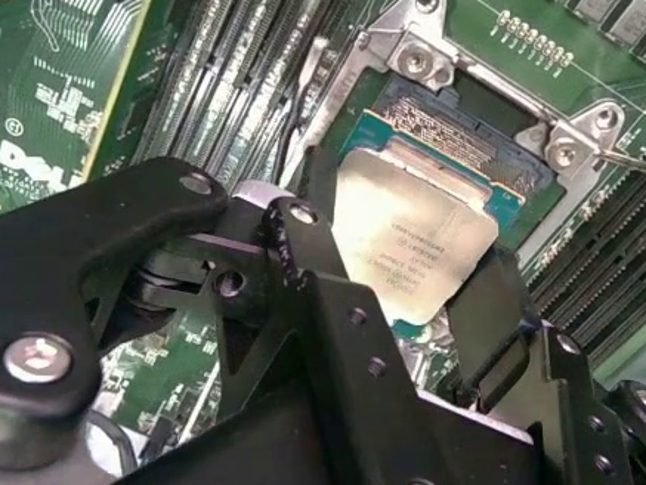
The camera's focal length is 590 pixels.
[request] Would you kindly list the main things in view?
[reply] Black gripper, processor, socket, green circuit board, memory slots
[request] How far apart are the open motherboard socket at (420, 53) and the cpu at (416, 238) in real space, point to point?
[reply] roughly 0.046 meters
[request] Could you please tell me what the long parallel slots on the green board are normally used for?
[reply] They are normally used to hold memory modules.
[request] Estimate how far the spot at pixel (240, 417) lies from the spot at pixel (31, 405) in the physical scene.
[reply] roughly 0.024 meters
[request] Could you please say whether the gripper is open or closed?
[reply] The gripper is partly open, with its jaws on either side of the processor.
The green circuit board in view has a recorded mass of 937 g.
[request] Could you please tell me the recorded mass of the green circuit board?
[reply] 937 g
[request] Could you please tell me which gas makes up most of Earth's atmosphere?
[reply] Nitrogen
